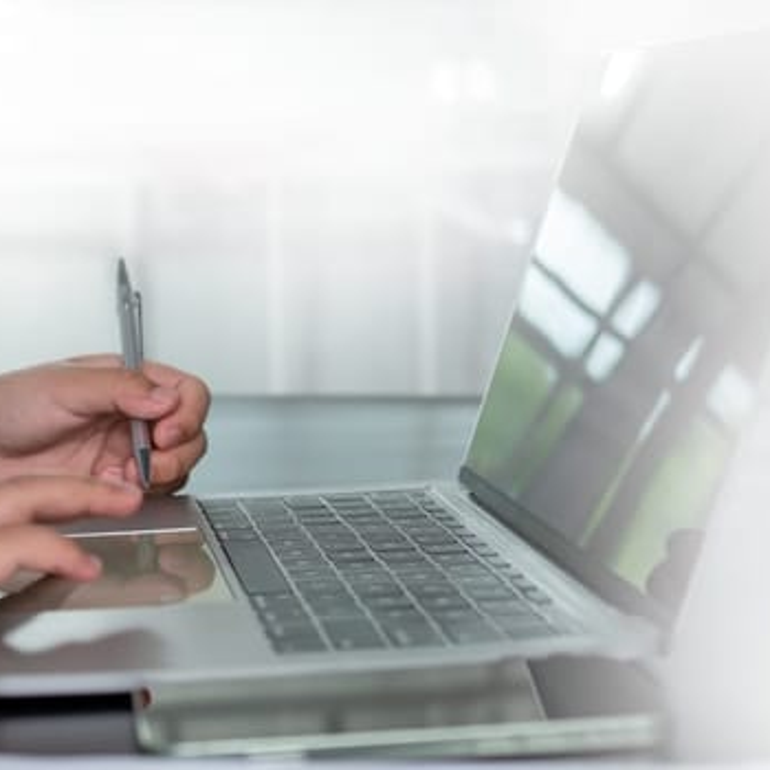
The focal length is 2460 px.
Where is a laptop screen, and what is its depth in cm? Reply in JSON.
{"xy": [656, 306], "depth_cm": 97.2}
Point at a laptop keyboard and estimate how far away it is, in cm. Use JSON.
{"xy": [370, 575], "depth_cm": 93.0}
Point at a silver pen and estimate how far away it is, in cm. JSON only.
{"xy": [133, 364], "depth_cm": 116.8}
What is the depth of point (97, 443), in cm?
121.1
